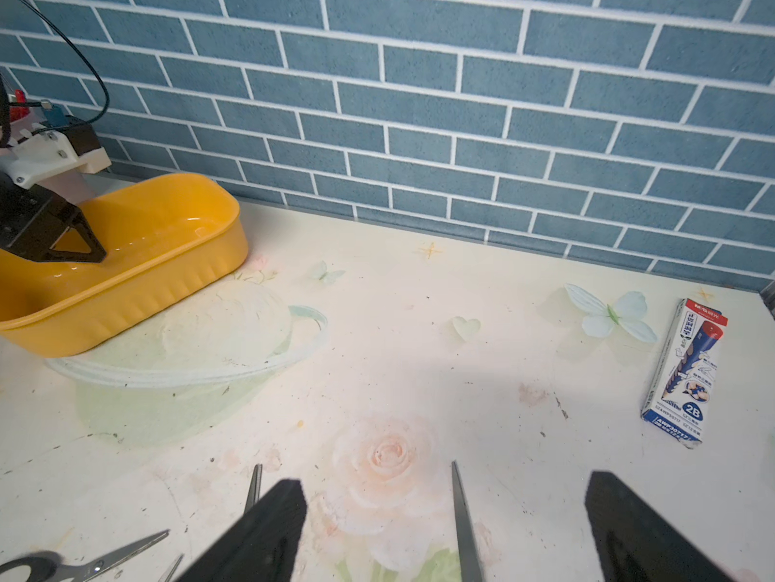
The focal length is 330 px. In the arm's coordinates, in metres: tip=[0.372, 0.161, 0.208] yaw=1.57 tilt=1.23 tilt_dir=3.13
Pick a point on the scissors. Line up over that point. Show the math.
Scissors: at (472, 560)
Spot straight below the gripper: (427, 581)
Gap right in the picture: about 0.034 m
Gap up in the picture: about 0.012 m
Picture right, in the arm's axes = (cos(yaw), sin(yaw)) = (cos(1.57), sin(1.57)) = (0.001, 1.000)
Picture up, in the arm's axes = (-sin(yaw), cos(yaw)) = (-1.000, 0.001)
Move = gap right * picture right + gap up * picture up = 0.034 * (0.001, 1.000) + 0.012 * (-1.000, 0.001) = (-0.012, 0.034) m
Goal = tip + move = (0.372, 0.161) + (-0.012, 0.034) = (0.360, 0.195) m
Length of the move = sqrt((-0.012)^2 + 0.034^2) = 0.036 m
Already lined up (within 0.02 m)? 0.036 >= 0.02, so no
